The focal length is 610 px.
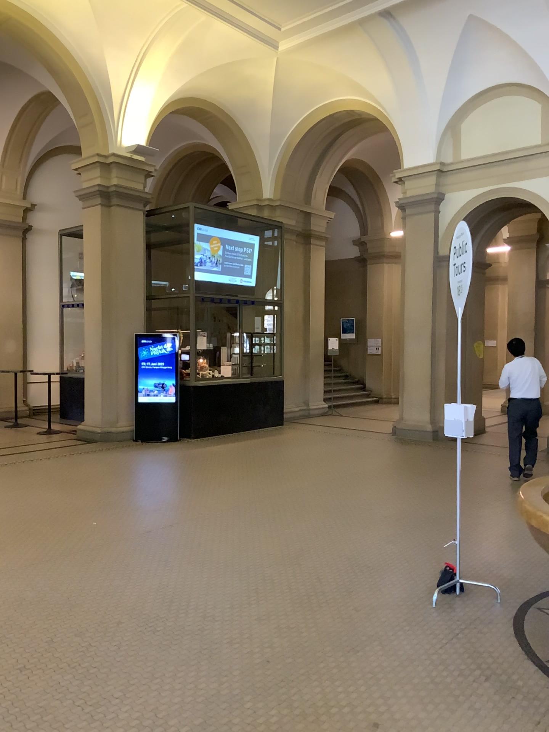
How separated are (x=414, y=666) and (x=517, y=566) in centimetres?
171

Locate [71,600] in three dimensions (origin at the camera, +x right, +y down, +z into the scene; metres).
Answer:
(-1.28, 1.54, 3.85)

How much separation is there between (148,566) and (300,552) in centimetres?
116

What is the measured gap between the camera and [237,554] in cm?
468

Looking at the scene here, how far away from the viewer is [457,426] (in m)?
3.95

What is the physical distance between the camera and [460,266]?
417 centimetres

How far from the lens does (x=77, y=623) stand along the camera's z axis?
356 centimetres

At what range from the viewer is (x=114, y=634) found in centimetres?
343

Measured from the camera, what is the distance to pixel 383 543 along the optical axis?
192 inches

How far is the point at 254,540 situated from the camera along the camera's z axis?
4.99 metres

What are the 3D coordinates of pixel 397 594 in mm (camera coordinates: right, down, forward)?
(807, 1539, 3955)

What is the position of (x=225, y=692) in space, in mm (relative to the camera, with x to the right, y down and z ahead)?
(-225, 1581, 2879)

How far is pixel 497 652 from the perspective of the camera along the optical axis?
3.27 m

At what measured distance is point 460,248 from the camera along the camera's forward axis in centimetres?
414
